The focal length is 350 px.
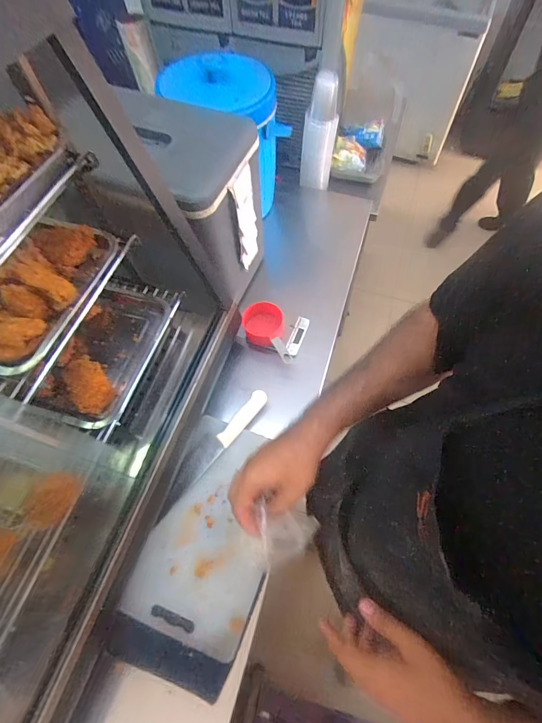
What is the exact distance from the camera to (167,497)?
657mm

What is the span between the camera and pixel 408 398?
0.424 meters

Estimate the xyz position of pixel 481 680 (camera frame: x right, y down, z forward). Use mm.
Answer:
(212, 320, 335)

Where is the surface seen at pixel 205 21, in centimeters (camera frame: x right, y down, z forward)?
(-17.1, -91.2, 96.7)

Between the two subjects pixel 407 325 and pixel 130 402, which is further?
pixel 130 402

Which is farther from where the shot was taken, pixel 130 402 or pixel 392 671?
pixel 130 402

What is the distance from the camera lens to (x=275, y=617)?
121.1cm

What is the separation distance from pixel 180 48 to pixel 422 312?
1124 mm

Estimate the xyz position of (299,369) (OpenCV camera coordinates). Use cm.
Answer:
(7.2, 2.0, 84.8)

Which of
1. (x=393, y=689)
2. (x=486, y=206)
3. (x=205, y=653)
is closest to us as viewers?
(x=393, y=689)

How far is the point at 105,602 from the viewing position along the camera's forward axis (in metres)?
0.586

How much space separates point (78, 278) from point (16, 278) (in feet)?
0.309

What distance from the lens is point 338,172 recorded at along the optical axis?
3.618 ft

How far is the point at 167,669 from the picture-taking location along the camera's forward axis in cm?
56.0

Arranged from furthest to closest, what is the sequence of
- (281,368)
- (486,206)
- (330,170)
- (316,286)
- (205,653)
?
(486,206)
(316,286)
(330,170)
(281,368)
(205,653)

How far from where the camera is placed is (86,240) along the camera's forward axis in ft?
1.839

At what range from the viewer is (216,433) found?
722 millimetres

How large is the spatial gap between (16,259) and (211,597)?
0.587 meters

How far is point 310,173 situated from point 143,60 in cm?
55.0

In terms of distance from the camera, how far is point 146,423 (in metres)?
0.657

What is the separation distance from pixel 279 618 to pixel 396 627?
1015mm

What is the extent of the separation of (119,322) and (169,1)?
35.21 inches

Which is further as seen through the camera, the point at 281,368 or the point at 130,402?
the point at 281,368
